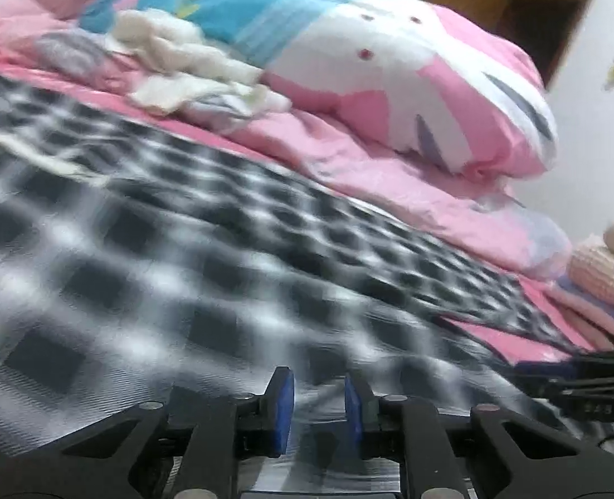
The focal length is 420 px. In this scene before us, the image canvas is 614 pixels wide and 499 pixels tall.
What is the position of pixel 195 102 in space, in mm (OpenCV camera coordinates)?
(-167, -223, 586)

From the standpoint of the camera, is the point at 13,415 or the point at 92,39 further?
the point at 92,39

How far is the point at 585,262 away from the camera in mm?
633

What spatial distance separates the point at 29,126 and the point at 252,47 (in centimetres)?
46.4

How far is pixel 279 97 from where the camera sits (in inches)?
25.54

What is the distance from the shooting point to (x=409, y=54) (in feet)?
2.203

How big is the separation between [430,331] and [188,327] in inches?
7.78

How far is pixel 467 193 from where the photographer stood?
0.799 metres

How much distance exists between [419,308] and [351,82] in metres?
0.509

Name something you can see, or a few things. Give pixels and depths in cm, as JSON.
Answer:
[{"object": "loose white garment", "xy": [184, 54], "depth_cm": 59.1}, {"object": "black-and-white checked cloth", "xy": [123, 227], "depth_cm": 23.0}]

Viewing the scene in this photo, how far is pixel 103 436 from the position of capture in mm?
75

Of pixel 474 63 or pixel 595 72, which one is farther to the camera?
pixel 595 72

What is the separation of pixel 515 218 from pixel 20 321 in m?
0.893

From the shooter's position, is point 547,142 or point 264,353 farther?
point 547,142

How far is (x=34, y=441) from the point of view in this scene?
0.100 metres

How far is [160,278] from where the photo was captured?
0.213 metres

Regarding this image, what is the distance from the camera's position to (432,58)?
674mm

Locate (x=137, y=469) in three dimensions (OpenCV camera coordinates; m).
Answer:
(-0.033, 0.041, 0.066)
